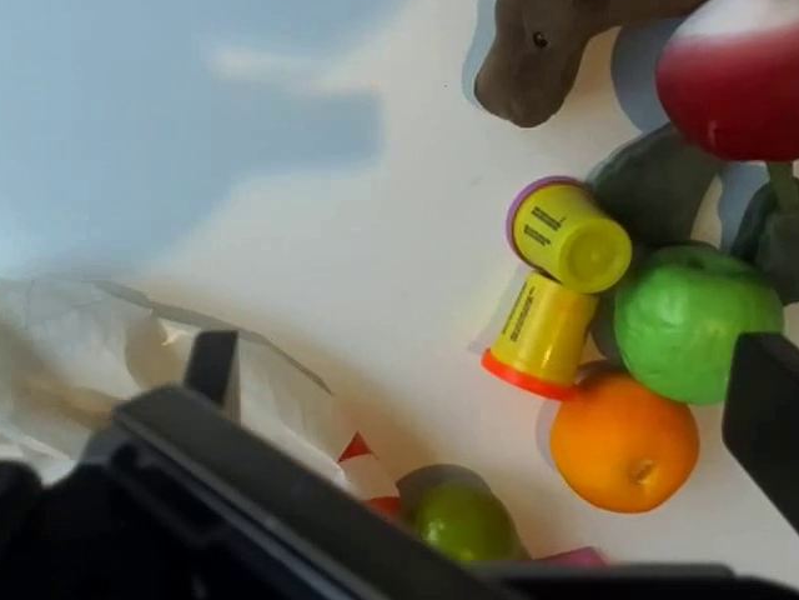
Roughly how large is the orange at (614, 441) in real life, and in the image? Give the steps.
Physical span ~ 7.1 cm
Edge pixels: (558, 411), (685, 479)
Span in pixels = sqrt((685 - 558)**2 + (479 - 411)**2) = 144 px
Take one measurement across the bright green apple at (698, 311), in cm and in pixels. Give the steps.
Physical span ~ 7.6 cm
Edge pixels: (639, 381), (741, 261)
Span in pixels = sqrt((741 - 639)**2 + (381 - 261)**2) = 157 px
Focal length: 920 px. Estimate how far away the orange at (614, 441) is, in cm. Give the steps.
Distance = focal length * physical span / span in pixels = 920 * 7.1 / 144 = 45.4 cm
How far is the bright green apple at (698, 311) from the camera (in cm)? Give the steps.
Distance = focal length * physical span / span in pixels = 920 * 7.6 / 157 = 44.5 cm
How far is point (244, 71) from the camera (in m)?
0.445
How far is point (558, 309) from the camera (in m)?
0.461
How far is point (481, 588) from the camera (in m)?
0.079
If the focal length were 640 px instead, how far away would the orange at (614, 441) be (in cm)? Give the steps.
Distance = focal length * physical span / span in pixels = 640 * 7.1 / 144 = 31.6 cm
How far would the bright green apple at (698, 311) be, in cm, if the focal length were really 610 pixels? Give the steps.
Distance = focal length * physical span / span in pixels = 610 * 7.6 / 157 = 29.5 cm
